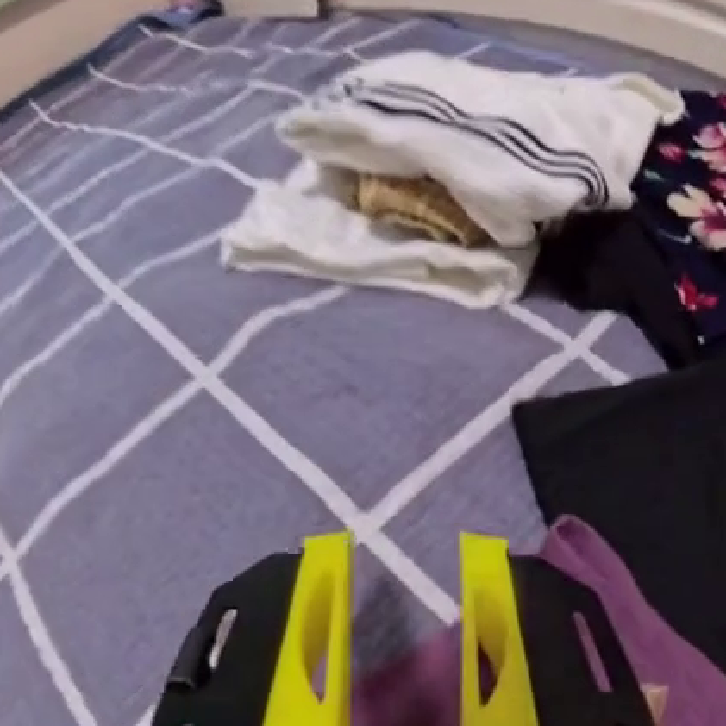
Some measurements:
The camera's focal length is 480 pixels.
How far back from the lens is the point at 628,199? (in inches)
~12.9 inches.
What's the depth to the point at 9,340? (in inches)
~17.5 inches.
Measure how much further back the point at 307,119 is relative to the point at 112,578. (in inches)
~4.1 inches.
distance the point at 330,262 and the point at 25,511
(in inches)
~11.4 inches.
